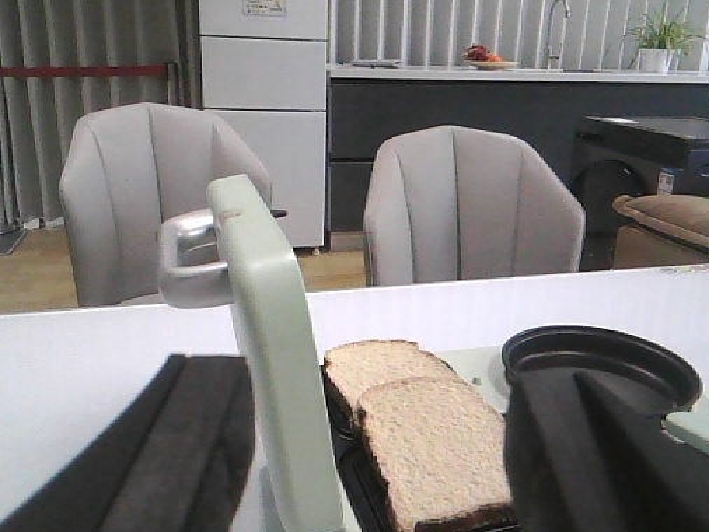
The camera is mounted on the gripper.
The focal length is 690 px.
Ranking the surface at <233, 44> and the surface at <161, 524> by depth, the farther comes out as the surface at <233, 44>.
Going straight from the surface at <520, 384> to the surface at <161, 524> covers 57 mm.
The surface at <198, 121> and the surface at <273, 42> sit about 1550 mm from each other.
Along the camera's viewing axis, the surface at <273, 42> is 3134 mm out.
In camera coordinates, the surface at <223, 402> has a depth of 102 mm.
